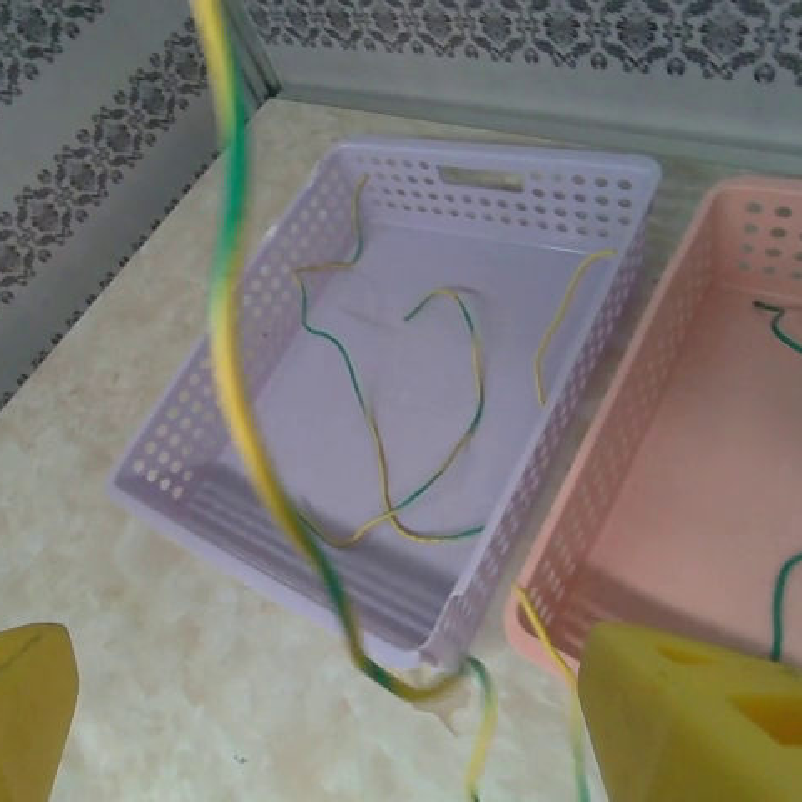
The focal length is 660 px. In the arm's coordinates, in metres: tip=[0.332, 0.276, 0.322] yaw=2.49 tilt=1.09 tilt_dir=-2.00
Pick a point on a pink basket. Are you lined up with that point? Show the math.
Pink basket: at (715, 468)
Spot straight below the gripper: (560, 794)
Error right in the image ≈ 0.118 m
Error up in the image ≈ 0.158 m
Image right, in the arm's axes = (cos(yaw), sin(yaw)) = (cos(2.49), sin(2.49)) = (-0.795, 0.606)
Image up, in the arm's axes = (-sin(yaw), cos(yaw)) = (-0.606, -0.795)
Move = error right × image right + error up × image up = 0.118 × (-0.795, 0.606) + 0.158 × (-0.606, -0.795) = (-0.190, -0.054) m
New position = tip + move = (0.332, 0.276) + (-0.190, -0.054) = (0.142, 0.222) m
Distance to move = √((-0.190)² + (-0.054)²) = 0.198 m
Lined up (within 0.02 m)? 0.198 ≥ 0.02, so no
